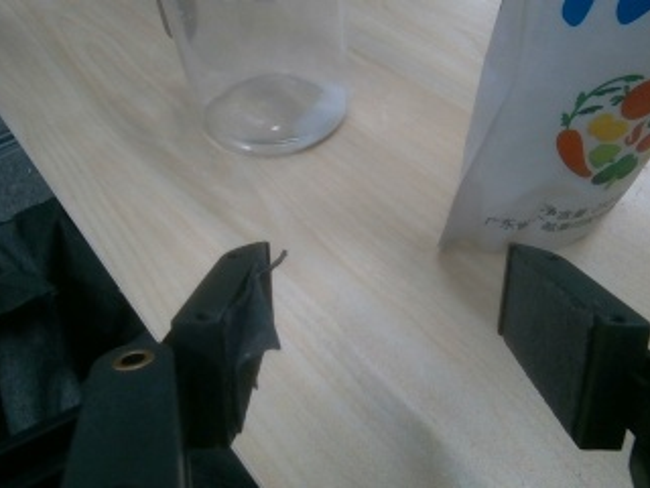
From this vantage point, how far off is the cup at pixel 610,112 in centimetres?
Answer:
12 centimeters
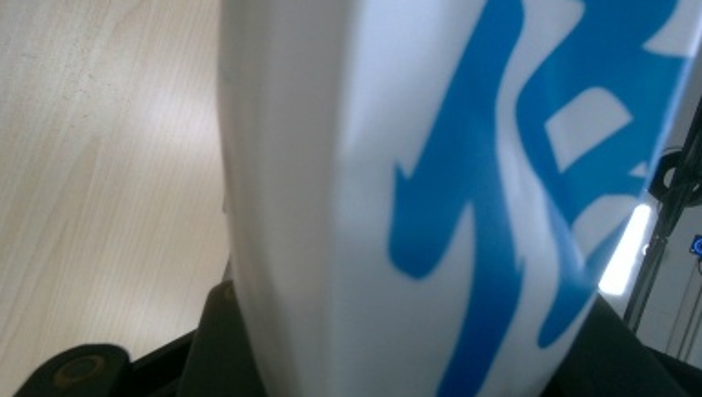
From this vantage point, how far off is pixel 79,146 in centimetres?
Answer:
18 centimeters
